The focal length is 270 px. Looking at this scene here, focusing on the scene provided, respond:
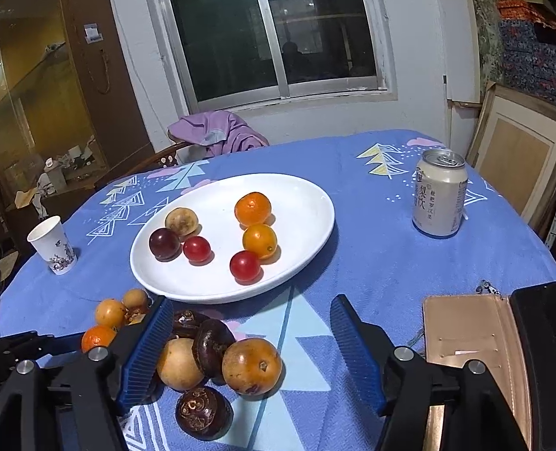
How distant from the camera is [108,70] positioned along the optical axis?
40.20 inches

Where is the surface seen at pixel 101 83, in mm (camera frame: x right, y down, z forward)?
(-830, -695, 991)

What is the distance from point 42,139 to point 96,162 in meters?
0.65

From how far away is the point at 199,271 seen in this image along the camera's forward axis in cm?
30.1

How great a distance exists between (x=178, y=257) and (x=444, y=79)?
4.815ft

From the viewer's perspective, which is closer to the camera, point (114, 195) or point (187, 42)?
point (114, 195)

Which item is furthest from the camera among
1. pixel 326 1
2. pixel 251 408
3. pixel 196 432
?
pixel 326 1

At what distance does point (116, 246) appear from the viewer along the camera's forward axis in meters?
0.40

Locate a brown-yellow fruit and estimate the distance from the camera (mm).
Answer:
(252, 365), 169 mm

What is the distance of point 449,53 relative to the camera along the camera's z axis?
96.5 cm

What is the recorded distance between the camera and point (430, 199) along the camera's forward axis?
269mm

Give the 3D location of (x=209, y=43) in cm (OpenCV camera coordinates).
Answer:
(-35.5, -101.8, 125.2)

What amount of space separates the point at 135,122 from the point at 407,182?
56.19 inches

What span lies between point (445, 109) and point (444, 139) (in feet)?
0.56

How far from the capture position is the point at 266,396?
0.18m

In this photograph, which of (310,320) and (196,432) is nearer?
(196,432)

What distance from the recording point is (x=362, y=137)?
0.58m

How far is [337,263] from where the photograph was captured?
0.29 metres
